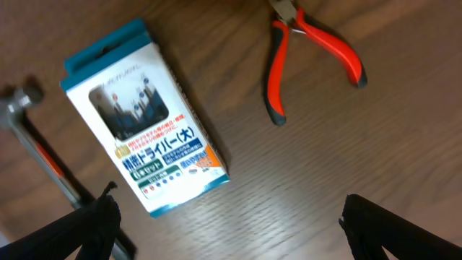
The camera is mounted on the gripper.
Does the box @ column 123, row 89 measure wider than 100 mm across?
Answer: no
wondering how long the box @ column 123, row 89 is
Use a full sentence.
Answer: The length of the box @ column 123, row 89 is about 147 mm.
How far apart, point to point, are the box @ column 123, row 89 and the hammer @ column 26, row 97? Use a full sentence.
Answer: The distance separating the box @ column 123, row 89 and the hammer @ column 26, row 97 is roughly 74 mm.
Camera distance of the box @ column 123, row 89? Use a full sentence.
Answer: Looking through the camera, the box @ column 123, row 89 is about 184 mm away.
